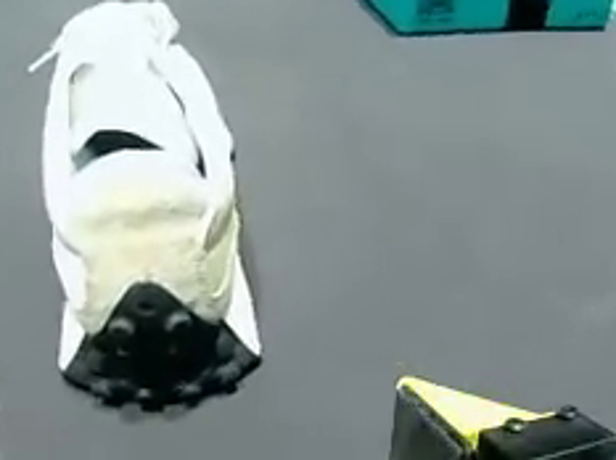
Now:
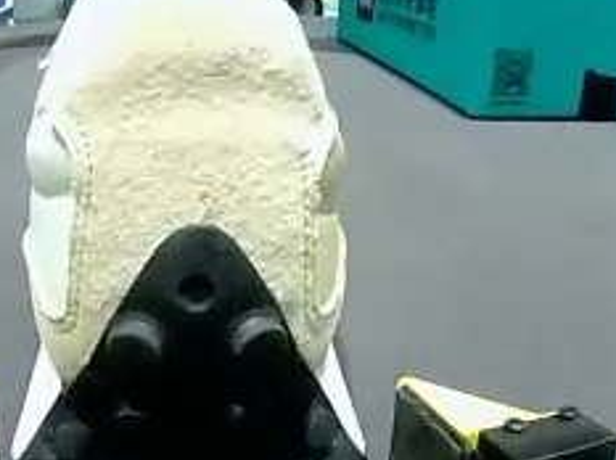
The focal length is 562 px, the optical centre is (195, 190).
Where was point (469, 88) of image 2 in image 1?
[399, 6]
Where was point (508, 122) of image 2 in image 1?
[439, 37]
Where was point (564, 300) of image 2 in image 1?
[429, 236]
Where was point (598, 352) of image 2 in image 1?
[443, 283]
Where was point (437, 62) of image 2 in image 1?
out of view
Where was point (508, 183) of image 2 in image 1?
[414, 114]
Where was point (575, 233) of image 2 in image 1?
[458, 169]
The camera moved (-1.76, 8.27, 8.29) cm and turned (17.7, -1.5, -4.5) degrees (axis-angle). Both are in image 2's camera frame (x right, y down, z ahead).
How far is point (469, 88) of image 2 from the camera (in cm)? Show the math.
Same point in image 1: (399, 6)
Lens distortion: too large to triangulate
Estimated depth: about 42.1 cm
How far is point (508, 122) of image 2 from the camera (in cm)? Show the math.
Same point in image 1: (439, 37)
Lens distortion: too large to triangulate
Estimated depth: about 41.2 cm
